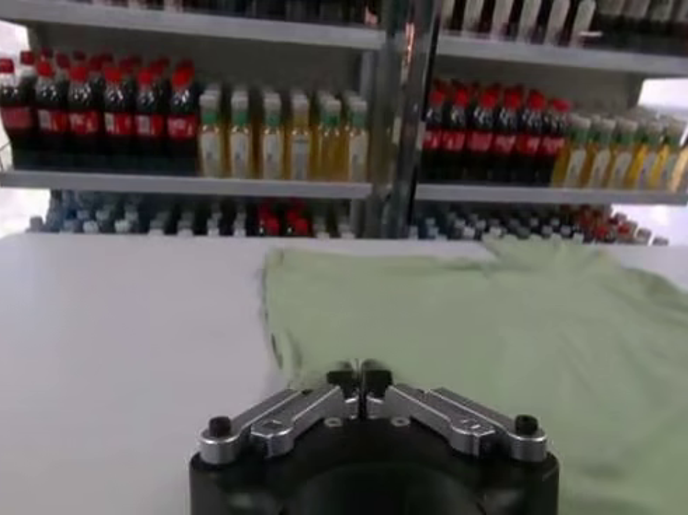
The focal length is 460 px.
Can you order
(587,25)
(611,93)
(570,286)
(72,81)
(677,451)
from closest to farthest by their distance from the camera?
1. (677,451)
2. (570,286)
3. (72,81)
4. (587,25)
5. (611,93)

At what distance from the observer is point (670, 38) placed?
1.251 m

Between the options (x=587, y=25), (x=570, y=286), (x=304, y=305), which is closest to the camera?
(x=304, y=305)

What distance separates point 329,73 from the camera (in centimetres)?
139.1

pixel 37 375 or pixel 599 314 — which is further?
pixel 599 314

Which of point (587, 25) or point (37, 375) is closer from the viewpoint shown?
point (37, 375)

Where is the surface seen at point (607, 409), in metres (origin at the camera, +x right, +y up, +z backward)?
(0.225, -0.130, -0.398)

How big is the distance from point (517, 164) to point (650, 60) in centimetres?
40.9

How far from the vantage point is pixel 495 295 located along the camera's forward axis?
1.847ft

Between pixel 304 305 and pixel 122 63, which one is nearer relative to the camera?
pixel 304 305

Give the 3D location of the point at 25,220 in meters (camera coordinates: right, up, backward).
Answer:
(-1.169, 0.136, -1.650)

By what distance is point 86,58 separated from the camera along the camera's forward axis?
1168 millimetres

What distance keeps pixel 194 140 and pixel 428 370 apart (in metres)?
0.883

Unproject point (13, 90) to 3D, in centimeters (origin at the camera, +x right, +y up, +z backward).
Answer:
(-72.1, 36.4, -98.0)

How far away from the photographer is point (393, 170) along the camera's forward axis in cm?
110.8

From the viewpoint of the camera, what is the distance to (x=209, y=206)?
1.352 meters

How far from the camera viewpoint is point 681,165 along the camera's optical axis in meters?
1.357

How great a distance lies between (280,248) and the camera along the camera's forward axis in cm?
61.7

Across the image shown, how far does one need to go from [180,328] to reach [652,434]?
421mm

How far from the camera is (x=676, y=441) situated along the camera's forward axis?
37.3 centimetres

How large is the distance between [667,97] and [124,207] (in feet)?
6.088

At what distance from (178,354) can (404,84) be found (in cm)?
82.2

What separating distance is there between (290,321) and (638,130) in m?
1.271
